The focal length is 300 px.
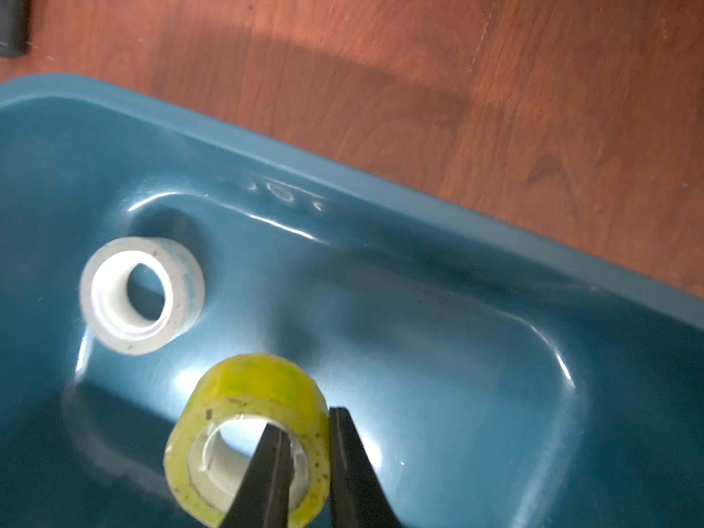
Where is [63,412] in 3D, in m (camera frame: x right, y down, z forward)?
(-0.139, 0.067, 0.126)

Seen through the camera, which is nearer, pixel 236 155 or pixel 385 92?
pixel 236 155

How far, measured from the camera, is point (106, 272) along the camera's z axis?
4.43 inches

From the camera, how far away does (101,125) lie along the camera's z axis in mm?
78

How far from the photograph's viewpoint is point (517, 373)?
5.43 inches

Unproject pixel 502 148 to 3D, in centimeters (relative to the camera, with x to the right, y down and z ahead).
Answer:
(6.3, -4.7, 13.6)

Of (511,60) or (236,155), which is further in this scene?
(511,60)

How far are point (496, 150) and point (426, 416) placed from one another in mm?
113

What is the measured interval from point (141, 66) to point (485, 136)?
0.158m

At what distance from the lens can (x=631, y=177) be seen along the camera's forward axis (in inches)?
5.53

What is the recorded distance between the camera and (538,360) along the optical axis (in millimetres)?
137

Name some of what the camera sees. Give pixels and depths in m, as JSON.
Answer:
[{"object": "grey roll", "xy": [111, 302], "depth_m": 0.117}, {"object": "yellow tape roll", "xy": [259, 384], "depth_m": 0.080}, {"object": "storage box", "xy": [429, 348], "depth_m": 0.136}]

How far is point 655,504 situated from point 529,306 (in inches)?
2.56

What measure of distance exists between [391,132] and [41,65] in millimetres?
168

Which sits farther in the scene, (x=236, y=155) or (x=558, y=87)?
(x=558, y=87)

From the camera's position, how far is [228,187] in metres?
0.121

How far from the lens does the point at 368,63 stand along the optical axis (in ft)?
0.427

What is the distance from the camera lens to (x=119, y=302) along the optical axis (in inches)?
4.74
